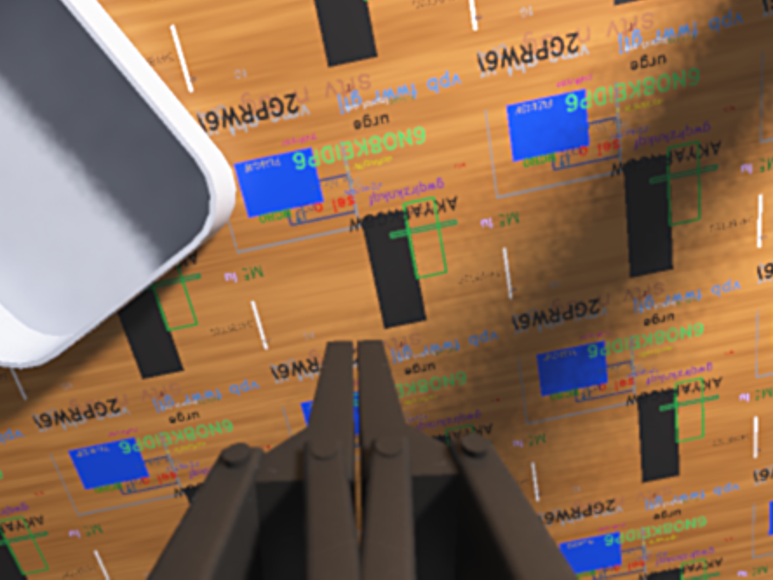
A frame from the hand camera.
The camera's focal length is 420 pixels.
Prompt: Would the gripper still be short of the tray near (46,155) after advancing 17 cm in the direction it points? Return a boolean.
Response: False

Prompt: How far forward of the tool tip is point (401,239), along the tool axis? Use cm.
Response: 12.8 cm or so.

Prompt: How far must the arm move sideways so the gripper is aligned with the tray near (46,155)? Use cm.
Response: 16.4 cm to the left, approximately.

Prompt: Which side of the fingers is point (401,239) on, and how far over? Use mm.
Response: Approximately 28 mm to the right.

